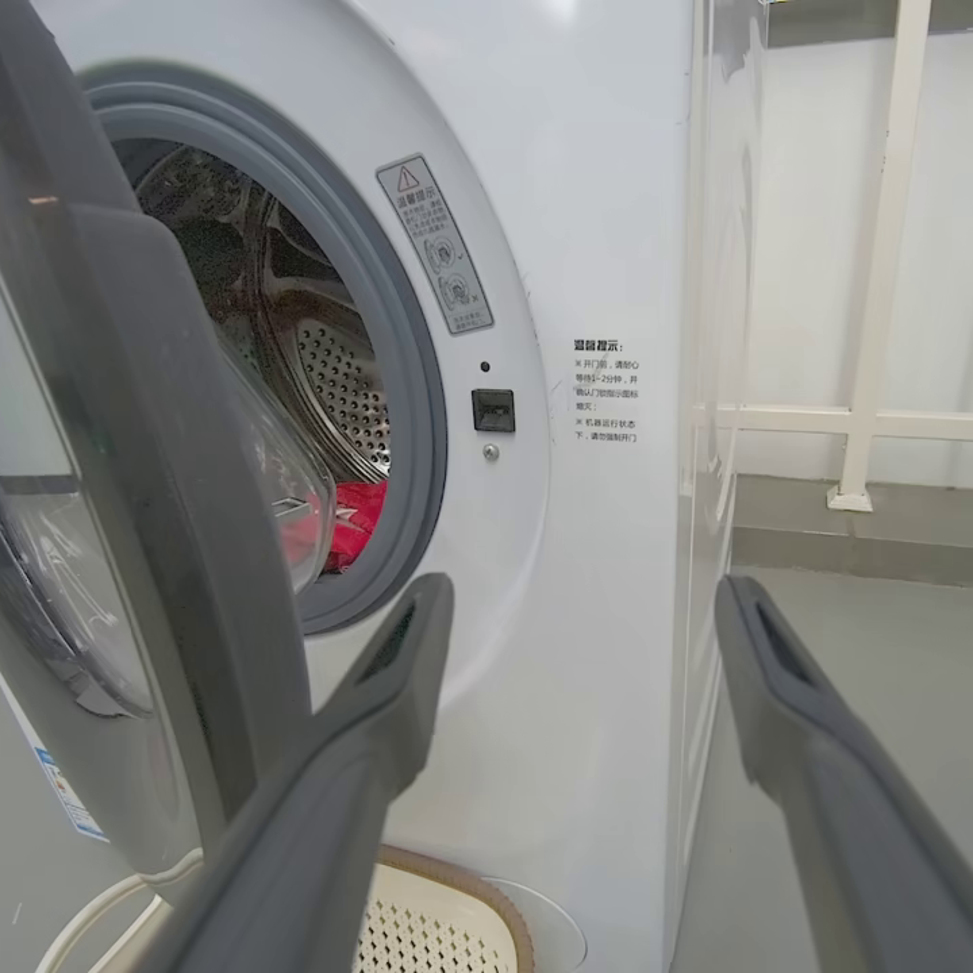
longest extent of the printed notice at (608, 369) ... 4.6 cm
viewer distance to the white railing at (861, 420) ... 112.8 cm
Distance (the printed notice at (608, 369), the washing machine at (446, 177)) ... 11.3 cm
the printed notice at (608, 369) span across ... 3.0 cm
